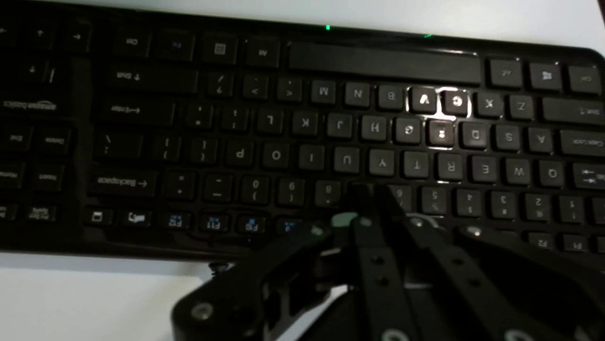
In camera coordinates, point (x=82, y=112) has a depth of 0.18m.
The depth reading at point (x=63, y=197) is 0.18m.
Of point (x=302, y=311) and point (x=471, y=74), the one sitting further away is point (x=471, y=74).
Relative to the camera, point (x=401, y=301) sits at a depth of 0.08m.
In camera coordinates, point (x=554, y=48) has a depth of 0.21m.
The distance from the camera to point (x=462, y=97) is 0.20m.
